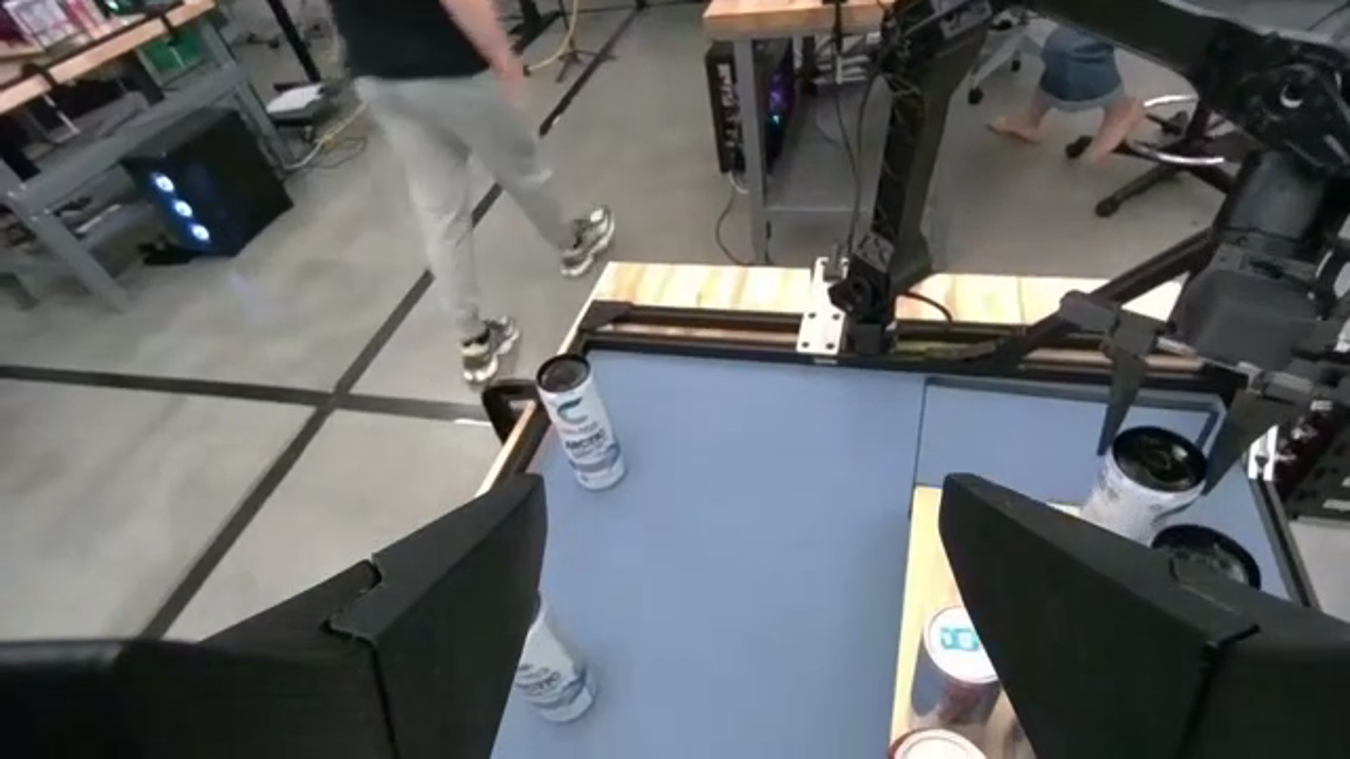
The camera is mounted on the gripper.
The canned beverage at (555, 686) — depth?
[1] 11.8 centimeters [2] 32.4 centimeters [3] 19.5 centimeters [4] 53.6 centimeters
4

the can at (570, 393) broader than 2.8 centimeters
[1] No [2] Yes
2

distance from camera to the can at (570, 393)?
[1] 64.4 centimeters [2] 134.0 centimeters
1

